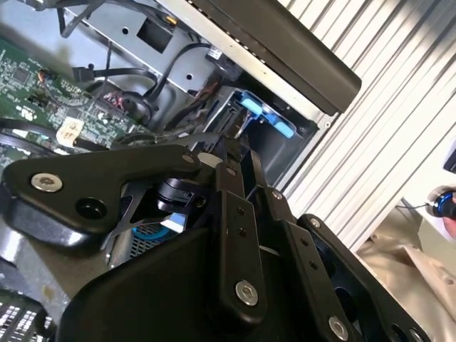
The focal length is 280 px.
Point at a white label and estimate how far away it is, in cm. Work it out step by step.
Pixel: (70, 130)
Edge pixels: (62, 145), (75, 119)
Apparent size = sqrt((75 - 62)^2 + (145 - 119)^2) = 29 px
Physical size ≈ 2.1 cm
Depth = focal length * physical size / apparent size = 280 * 2.1 / 29 = 20.3 cm
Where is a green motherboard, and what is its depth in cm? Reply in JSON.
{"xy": [26, 101], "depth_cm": 29.5}
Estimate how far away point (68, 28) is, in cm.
17.5
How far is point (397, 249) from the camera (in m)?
0.704
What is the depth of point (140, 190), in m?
0.095
